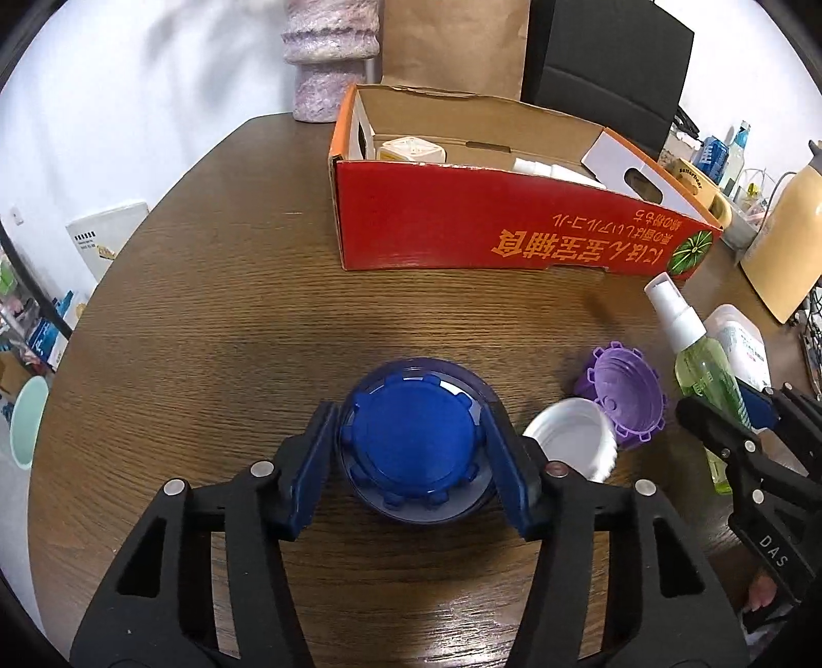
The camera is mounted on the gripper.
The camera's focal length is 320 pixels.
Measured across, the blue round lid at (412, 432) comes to 47 mm.
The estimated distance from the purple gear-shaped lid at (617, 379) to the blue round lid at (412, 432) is 116 mm.
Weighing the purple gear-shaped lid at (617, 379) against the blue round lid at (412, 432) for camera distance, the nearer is the blue round lid.
